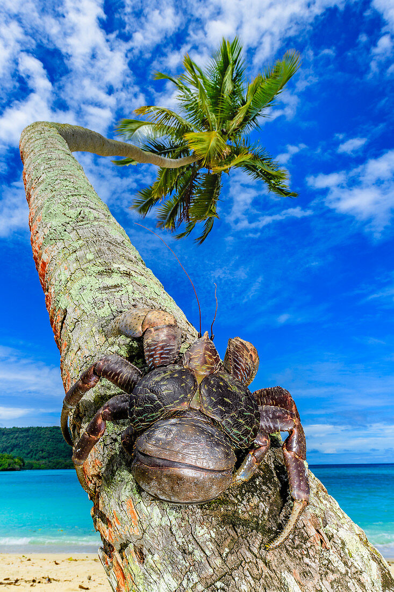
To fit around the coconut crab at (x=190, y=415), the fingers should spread 25 centimeters.
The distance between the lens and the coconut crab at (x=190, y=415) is 39 centimeters.
